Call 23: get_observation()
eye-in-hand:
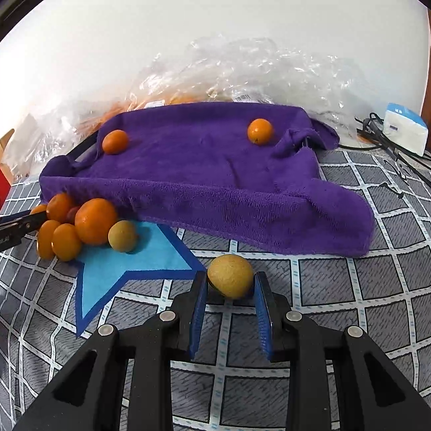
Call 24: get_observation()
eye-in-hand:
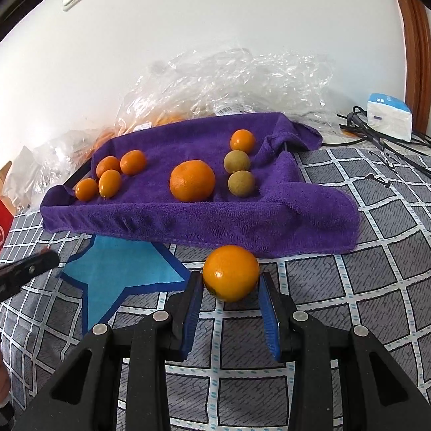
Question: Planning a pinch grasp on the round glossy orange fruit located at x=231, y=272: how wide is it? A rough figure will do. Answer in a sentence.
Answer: A gripper closing on the round glossy orange fruit located at x=231, y=272 needs an opening of about 31 millimeters.

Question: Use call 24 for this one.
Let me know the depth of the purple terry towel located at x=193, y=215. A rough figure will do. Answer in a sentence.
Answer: The purple terry towel located at x=193, y=215 appears at a camera distance of 141 millimeters.

